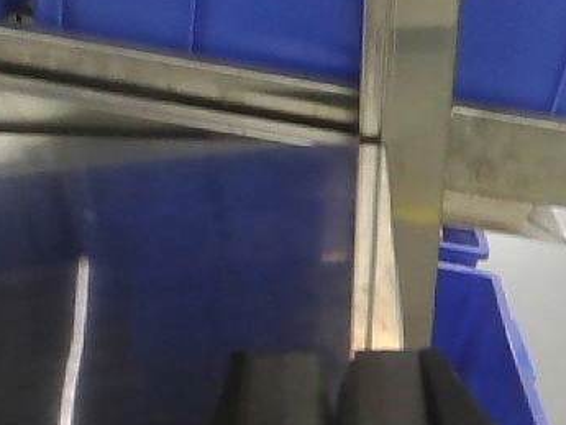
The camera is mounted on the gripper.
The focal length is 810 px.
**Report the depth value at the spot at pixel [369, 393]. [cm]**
10.5 cm

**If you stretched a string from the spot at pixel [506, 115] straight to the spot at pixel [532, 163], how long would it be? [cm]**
4.6 cm

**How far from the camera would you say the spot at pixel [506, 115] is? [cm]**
62.8 cm

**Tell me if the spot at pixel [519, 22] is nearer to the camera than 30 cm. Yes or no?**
no

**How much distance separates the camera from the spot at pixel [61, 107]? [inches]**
23.7 in

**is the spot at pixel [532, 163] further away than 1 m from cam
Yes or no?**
no

